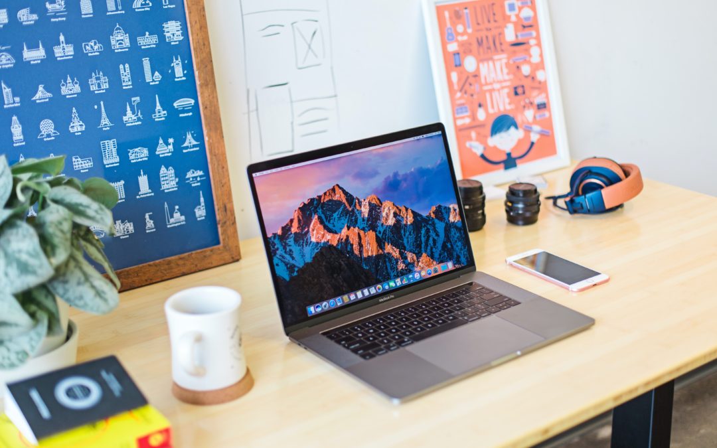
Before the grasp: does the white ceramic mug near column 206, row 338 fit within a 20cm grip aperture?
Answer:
Yes.
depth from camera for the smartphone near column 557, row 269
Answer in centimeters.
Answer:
~155.8cm.
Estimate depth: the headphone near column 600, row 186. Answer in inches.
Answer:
~69.1in.
